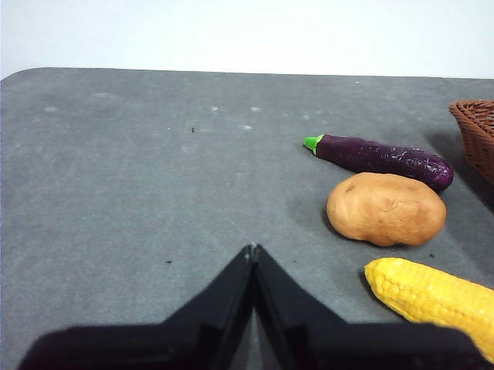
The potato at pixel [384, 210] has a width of 6.1 cm.
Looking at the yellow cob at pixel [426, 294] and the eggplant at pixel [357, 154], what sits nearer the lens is the yellow cob.
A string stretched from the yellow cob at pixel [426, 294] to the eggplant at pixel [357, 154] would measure 20.1 cm.
